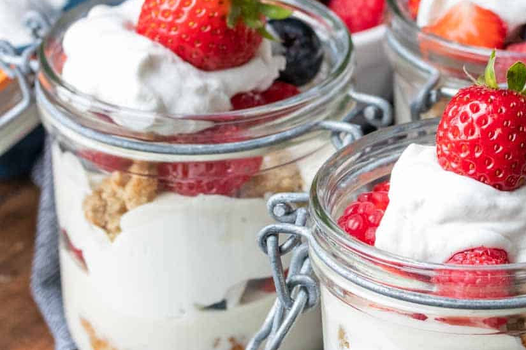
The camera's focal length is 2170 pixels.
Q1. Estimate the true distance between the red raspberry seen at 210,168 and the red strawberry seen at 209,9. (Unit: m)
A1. about 0.047 m

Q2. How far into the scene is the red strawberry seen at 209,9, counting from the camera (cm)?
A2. about 62.2 cm

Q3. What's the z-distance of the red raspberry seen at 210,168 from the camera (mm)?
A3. about 631 mm

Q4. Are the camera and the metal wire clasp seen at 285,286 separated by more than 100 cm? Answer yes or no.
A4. no

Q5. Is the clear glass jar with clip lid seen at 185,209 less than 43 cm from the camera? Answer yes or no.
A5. no

